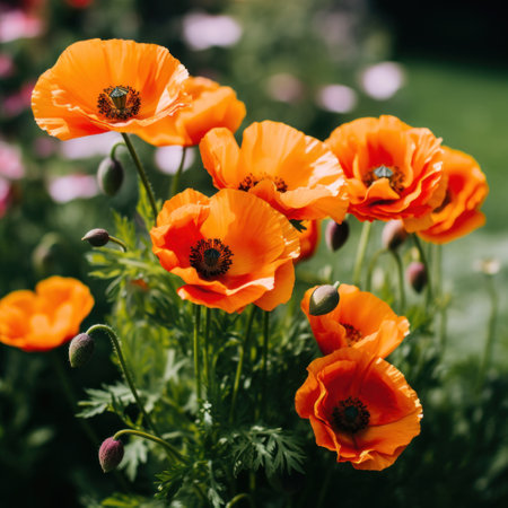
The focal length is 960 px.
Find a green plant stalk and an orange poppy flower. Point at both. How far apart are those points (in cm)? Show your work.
Green plant stalk: at (241, 362), depth ≈ 47.1 cm
Orange poppy flower: at (107, 88), depth ≈ 46.9 cm
Offset across the image ≈ 14.8 cm
Depth offset = 47.1 - 46.9 = 0.2 cm
Total distance = √(offset across the image² + depth offset²) = √(14.8² + 0.2²) = 14.8 cm
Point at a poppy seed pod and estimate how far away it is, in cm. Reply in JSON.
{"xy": [110, 176], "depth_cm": 51.4}
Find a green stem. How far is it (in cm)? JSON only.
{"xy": [489, 332], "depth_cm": 63.4}
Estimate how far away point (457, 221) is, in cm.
50.6
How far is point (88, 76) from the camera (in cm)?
46.0
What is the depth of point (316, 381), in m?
0.435
